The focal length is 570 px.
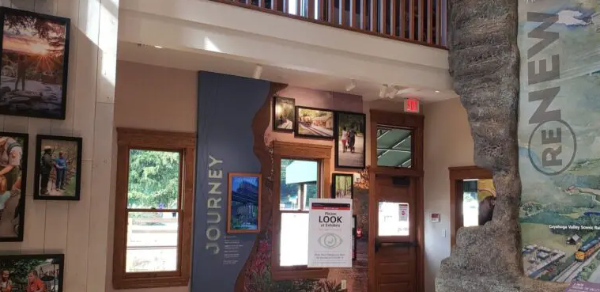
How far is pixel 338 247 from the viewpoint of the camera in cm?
727

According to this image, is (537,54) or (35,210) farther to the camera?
(537,54)

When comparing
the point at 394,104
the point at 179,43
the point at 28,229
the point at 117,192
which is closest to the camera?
the point at 28,229

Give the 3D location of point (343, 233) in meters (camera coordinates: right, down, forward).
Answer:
(0.57, 1.14, 7.34)

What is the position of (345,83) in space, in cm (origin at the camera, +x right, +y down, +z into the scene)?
(65, -88, 797)

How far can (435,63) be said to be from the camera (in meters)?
7.23

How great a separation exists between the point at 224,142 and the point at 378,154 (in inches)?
113

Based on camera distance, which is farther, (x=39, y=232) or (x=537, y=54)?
(x=537, y=54)

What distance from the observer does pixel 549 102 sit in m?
5.88

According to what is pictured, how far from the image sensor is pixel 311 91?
833cm

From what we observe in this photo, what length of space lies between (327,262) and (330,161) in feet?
5.78

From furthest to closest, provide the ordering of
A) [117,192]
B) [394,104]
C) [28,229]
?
1. [394,104]
2. [117,192]
3. [28,229]

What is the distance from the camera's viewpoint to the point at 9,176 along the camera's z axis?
4239mm

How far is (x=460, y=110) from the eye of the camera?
887 centimetres

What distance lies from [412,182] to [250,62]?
4198 millimetres

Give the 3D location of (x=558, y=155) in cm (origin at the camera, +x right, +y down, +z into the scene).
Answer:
(267, 10, 573)

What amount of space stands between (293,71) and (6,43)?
368 centimetres

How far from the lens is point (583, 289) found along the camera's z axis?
17.1ft

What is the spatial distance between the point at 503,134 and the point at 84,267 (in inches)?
176

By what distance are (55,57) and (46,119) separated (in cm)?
48

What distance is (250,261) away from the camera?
752 cm

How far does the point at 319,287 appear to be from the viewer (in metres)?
8.09

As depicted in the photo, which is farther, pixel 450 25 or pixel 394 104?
pixel 394 104
